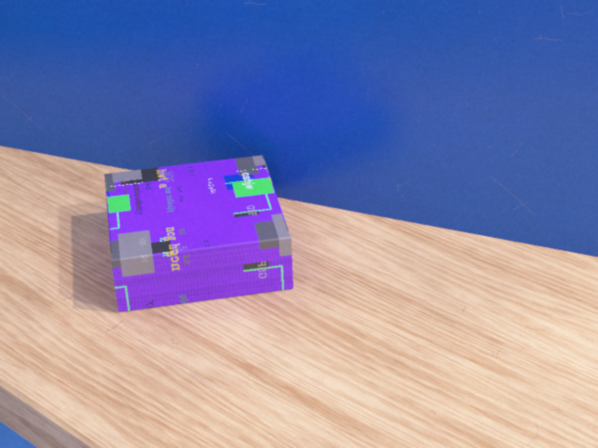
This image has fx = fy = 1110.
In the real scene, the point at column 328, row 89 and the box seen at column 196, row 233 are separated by eleven centimetres, point to point.
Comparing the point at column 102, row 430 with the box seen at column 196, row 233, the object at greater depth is the box seen at column 196, row 233.
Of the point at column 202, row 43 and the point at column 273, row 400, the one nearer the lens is the point at column 273, row 400.
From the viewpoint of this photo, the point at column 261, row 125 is sixty-three centimetres away.
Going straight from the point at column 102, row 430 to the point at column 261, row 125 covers twenty-two centimetres.
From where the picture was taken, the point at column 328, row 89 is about sixty centimetres away.
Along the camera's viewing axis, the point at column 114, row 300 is fifty-six centimetres out.
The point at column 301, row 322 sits fifty-four centimetres from the camera.
